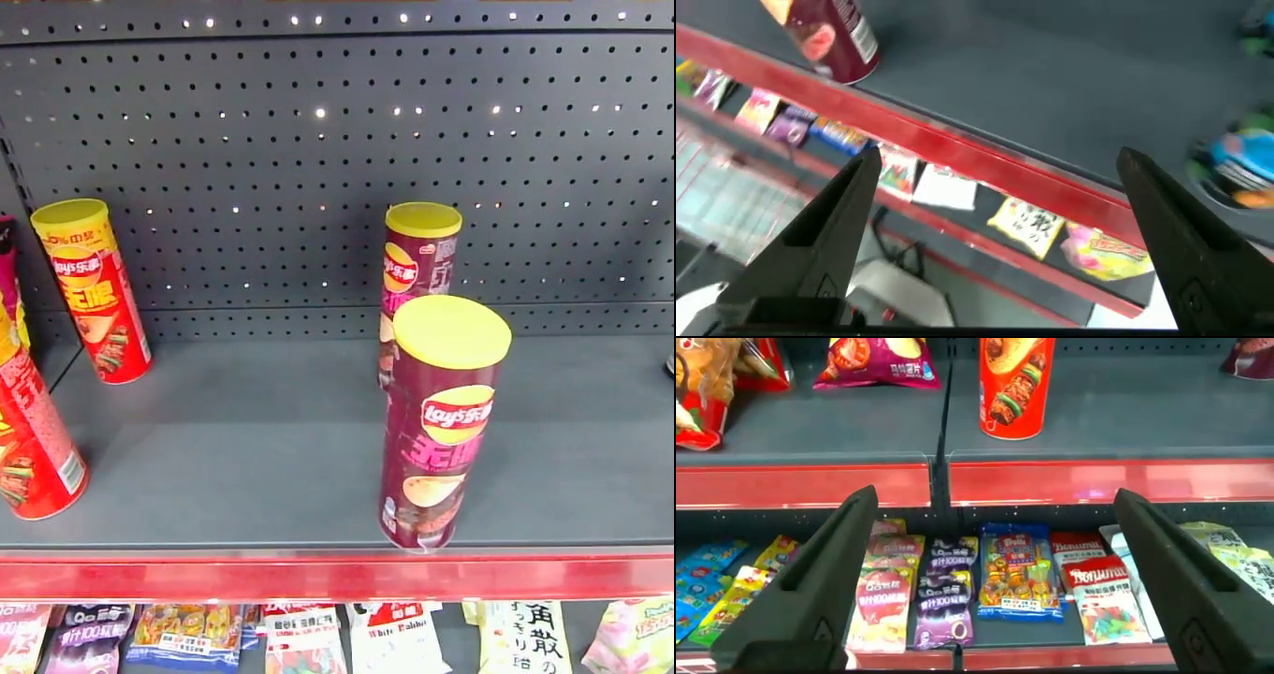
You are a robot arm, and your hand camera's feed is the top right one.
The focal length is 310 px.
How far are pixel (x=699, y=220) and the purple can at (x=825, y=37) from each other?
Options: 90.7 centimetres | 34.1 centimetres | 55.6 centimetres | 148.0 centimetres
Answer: 148.0 centimetres
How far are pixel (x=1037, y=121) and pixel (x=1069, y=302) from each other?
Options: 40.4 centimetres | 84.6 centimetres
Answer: 84.6 centimetres
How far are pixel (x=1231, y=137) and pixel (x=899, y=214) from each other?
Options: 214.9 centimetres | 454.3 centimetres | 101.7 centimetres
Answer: 101.7 centimetres
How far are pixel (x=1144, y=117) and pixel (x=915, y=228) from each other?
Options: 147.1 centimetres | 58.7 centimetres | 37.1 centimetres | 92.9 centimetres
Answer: 92.9 centimetres
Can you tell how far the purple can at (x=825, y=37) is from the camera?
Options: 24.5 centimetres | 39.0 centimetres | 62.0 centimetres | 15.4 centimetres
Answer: 24.5 centimetres
